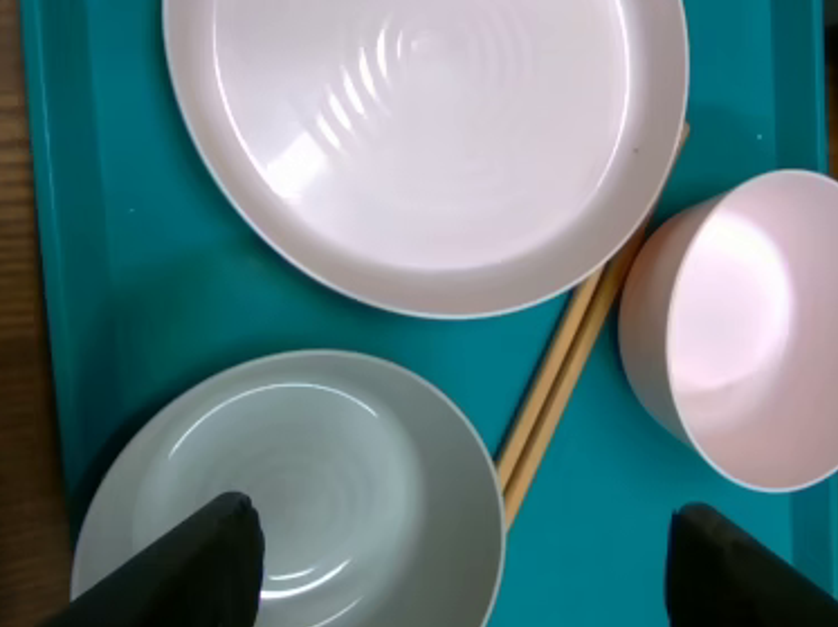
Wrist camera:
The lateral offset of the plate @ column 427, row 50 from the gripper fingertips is 1.3 cm left.
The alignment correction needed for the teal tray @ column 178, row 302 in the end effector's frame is 9.0 cm left and 3.7 cm down.
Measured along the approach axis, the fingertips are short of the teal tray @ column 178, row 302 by 13.2 cm.
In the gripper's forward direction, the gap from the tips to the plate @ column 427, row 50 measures 19.4 cm.
